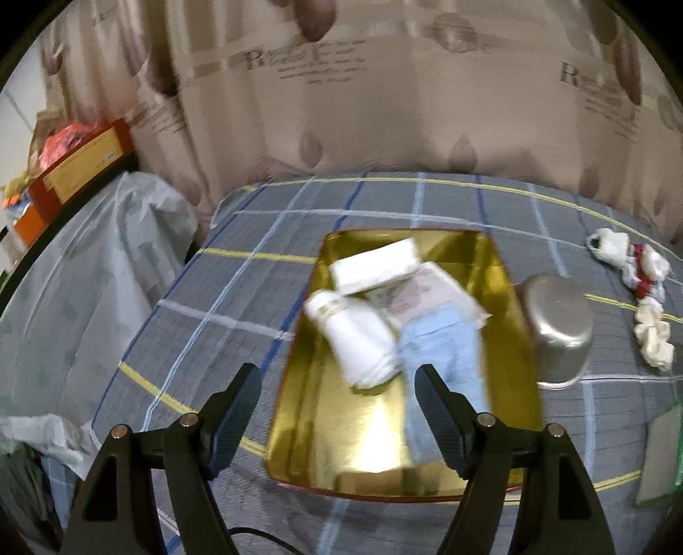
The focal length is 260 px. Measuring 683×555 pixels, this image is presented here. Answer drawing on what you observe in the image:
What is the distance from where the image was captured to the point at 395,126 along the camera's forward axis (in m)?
0.369

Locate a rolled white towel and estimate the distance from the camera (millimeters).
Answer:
(359, 337), 183 millimeters

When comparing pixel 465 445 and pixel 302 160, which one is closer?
pixel 465 445

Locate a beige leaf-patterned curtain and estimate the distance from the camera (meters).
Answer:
(383, 107), 0.346 meters

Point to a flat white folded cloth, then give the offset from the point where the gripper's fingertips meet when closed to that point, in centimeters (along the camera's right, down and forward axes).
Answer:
[375,264], offset (3.0, -5.7, 7.0)

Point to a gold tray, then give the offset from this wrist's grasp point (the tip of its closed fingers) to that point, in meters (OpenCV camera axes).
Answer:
[367,439], offset (0.023, 0.073, 0.042)

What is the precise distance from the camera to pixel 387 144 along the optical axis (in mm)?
401

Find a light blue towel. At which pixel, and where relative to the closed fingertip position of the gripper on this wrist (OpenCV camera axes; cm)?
(444, 362), offset (7.4, 1.2, 3.4)

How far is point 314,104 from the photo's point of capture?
0.375 m

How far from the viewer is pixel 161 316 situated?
294 millimetres

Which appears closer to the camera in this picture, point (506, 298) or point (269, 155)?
point (506, 298)

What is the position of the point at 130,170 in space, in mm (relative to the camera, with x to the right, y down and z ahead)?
(-606, -364, 528)

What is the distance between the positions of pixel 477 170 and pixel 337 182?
25.5 cm

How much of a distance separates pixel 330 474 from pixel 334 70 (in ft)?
1.670

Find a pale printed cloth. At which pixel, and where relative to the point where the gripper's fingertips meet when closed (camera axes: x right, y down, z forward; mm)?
[426, 295], offset (83, -33, 103)

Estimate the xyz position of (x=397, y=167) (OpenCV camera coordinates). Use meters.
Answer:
(0.111, -0.231, 0.431)

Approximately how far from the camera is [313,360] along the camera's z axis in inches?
8.61

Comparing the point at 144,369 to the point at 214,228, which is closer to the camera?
the point at 144,369

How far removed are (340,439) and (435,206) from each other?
1.085ft

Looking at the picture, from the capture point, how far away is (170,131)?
36.1 cm

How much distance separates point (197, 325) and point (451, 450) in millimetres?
288

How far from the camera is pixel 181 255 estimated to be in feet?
2.466

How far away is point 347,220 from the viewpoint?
14.24 inches
